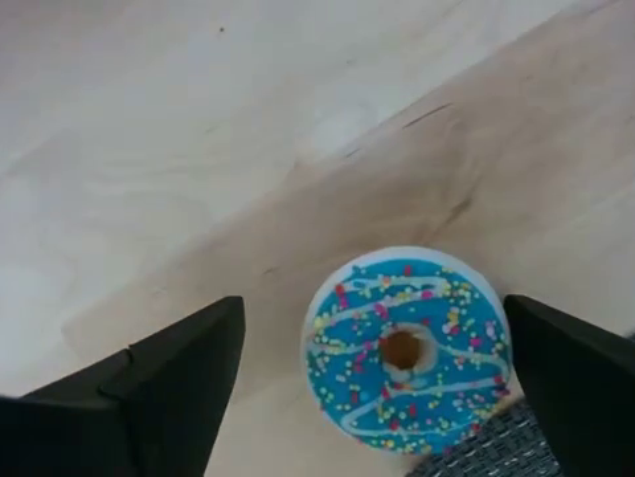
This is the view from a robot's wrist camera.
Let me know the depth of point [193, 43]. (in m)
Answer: 0.110 m.
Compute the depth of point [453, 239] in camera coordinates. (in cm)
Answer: 10.5 cm.
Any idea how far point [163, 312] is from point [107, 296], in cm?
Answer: 1.6 cm.
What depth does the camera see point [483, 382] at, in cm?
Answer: 8.6 cm.
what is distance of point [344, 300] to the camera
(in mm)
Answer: 90 mm.
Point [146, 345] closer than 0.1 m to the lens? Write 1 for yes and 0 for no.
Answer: 1
